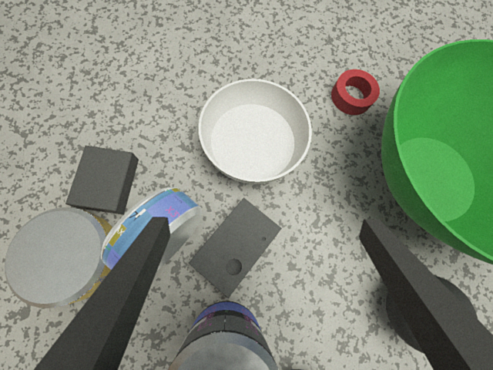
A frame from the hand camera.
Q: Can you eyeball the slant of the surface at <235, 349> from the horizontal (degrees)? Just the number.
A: 0
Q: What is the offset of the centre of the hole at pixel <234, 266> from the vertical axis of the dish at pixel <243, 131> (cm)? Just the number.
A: 13.8
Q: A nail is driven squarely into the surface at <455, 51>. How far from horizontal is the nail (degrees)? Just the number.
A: 9
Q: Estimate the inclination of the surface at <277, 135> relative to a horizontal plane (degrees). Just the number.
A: 0
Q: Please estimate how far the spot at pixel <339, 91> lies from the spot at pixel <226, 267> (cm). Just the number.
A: 23.6
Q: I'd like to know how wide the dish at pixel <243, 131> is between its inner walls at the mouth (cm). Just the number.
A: 11.1
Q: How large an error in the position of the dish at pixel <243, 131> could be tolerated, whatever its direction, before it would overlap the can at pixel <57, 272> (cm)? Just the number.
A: 11.6
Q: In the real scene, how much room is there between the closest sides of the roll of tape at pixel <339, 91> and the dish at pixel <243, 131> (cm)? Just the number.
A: 6.0
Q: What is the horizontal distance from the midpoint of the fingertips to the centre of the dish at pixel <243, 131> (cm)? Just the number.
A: 11.5
